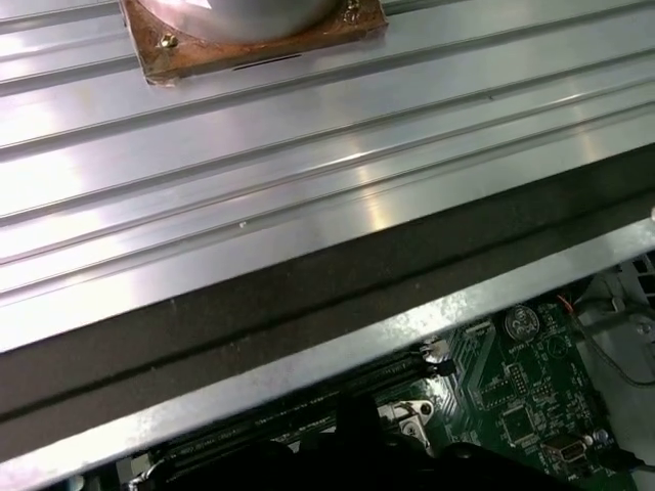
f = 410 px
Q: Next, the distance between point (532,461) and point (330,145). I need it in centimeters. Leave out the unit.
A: 21.1
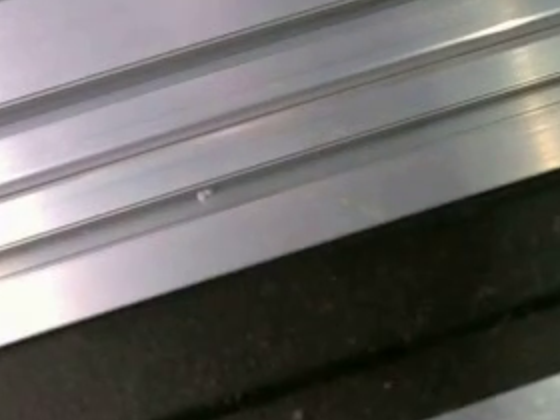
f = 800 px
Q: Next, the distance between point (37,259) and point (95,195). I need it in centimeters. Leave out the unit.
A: 2.5
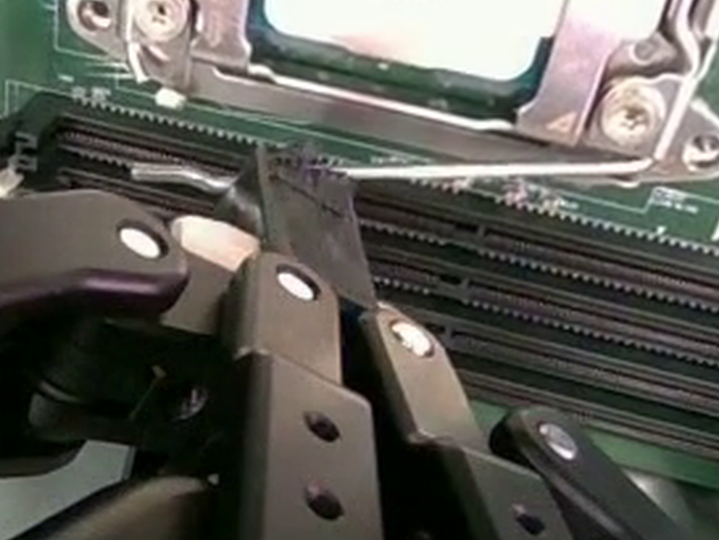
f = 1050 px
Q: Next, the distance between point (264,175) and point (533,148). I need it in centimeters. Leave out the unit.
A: 4.2
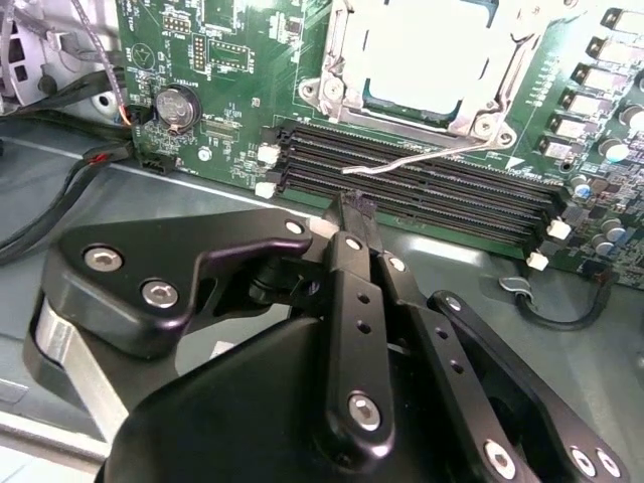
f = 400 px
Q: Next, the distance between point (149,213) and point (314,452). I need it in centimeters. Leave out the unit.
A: 17.3
